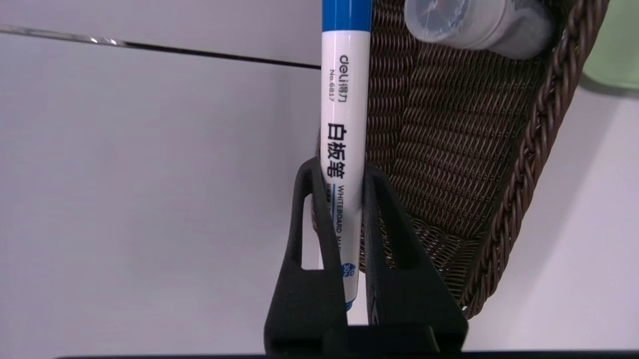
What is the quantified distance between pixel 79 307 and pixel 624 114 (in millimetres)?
456

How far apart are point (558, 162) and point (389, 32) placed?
0.197m

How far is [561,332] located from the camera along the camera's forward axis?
0.285 m

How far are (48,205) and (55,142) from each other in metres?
0.046

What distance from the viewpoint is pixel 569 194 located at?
0.880 feet

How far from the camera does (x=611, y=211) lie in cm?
24.9

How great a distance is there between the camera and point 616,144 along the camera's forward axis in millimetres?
242

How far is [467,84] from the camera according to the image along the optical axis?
31.2 centimetres

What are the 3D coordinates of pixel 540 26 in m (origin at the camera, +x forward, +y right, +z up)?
(0.219, 0.153, 0.107)

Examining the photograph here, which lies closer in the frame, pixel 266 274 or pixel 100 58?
pixel 100 58

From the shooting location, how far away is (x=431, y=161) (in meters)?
0.349

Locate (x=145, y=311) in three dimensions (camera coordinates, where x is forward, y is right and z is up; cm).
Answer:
(30.5, -16.6, -12.5)

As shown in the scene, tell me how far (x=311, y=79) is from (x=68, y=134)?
200 mm

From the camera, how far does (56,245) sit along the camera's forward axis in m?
0.236

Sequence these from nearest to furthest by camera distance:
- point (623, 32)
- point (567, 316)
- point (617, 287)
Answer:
1. point (623, 32)
2. point (617, 287)
3. point (567, 316)

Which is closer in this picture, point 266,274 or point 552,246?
point 552,246

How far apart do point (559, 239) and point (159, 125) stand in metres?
0.347

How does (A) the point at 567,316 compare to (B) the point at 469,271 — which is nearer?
(B) the point at 469,271

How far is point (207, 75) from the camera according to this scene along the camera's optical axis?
0.251 meters

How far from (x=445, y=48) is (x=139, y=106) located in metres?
0.287

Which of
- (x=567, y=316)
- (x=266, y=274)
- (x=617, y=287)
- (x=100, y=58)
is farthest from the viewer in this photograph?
(x=266, y=274)

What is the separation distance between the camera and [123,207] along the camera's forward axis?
253 millimetres

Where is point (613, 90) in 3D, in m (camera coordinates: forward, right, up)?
(0.240, 0.222, 0.068)
